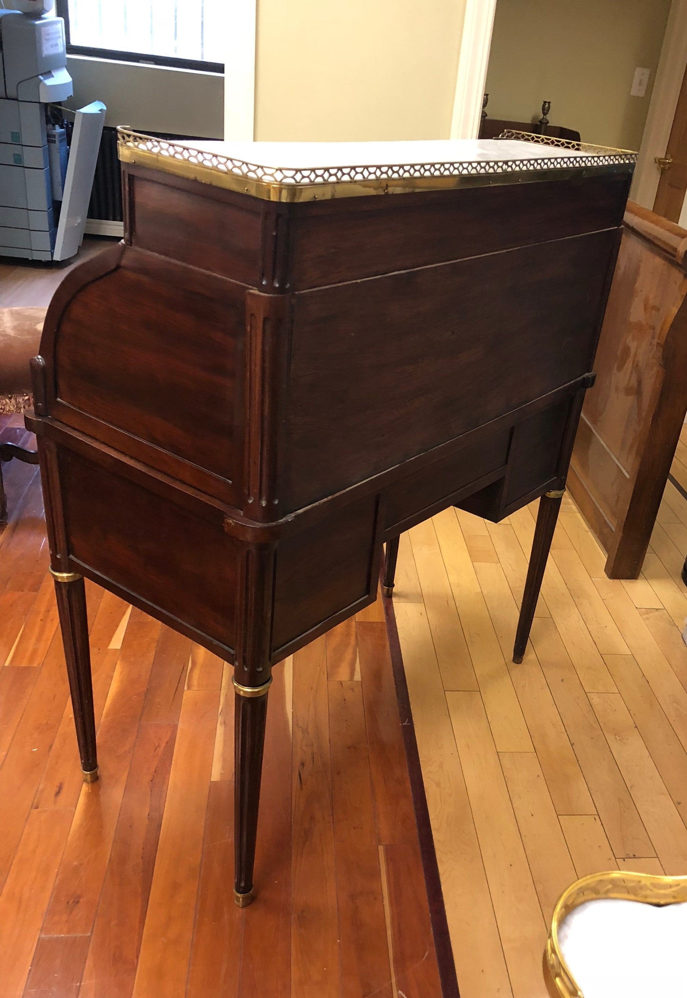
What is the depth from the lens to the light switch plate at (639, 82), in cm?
484.4
